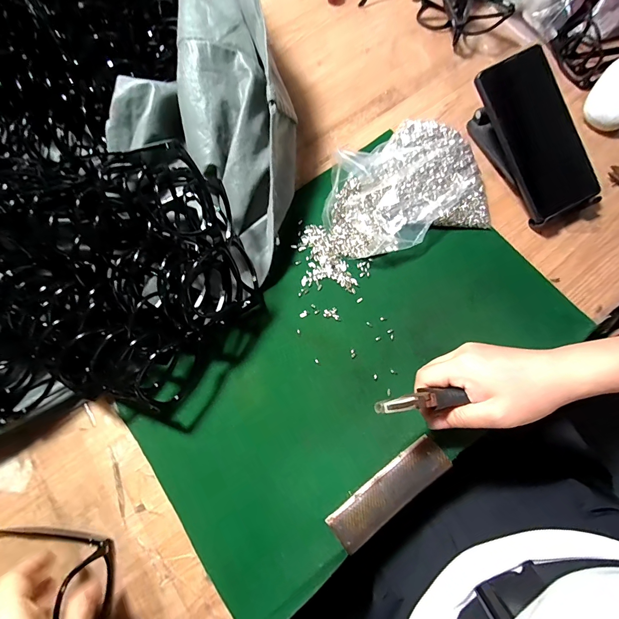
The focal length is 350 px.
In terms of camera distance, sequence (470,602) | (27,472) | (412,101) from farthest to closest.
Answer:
(412,101)
(27,472)
(470,602)

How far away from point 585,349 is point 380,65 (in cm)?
41.4

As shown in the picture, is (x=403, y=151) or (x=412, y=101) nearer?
(x=403, y=151)

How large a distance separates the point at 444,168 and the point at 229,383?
0.316m

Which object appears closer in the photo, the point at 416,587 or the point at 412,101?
the point at 416,587

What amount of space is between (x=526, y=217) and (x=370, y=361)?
0.770ft

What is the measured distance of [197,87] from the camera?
1.110 ft

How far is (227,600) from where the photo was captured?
29.2 cm

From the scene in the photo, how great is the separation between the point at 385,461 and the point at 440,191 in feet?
0.909

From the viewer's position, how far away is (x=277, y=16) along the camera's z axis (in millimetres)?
481

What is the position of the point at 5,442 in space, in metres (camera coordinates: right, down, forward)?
(-0.288, 0.125, 0.331)

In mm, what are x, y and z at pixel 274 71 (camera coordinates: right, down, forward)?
(-40, -271, 399)

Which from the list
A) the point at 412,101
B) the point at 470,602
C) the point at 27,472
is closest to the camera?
the point at 470,602

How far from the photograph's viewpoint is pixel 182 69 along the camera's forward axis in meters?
0.340

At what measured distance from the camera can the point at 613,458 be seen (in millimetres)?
1092

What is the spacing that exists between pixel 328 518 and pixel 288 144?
1.239ft

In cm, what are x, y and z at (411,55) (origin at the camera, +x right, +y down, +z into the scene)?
(13.4, -33.3, 45.9)

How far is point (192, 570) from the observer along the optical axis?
303mm

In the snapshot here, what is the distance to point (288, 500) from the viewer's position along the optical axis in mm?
313

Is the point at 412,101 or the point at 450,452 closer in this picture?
the point at 450,452

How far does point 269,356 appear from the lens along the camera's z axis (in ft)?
1.158

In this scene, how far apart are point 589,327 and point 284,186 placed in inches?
13.36

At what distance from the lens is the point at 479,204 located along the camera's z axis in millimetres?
375
